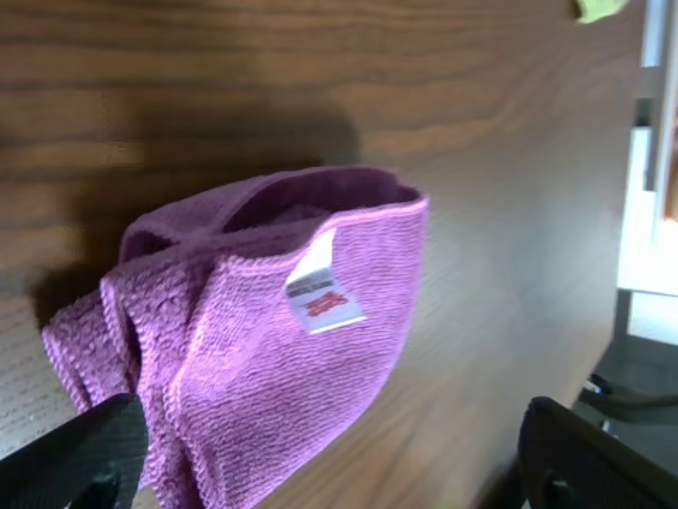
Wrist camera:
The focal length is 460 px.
Should the hand be moved left or right to match up with the cloth at [185, 337]?
A) left
B) right
=> A)
how far r the fingers from the small white tag at [326, 308]
A) 55mm
B) 26mm
=> A)
how far till the fingertips are even with the cloth at [185, 337]
A) 61mm
B) 37mm
=> B)
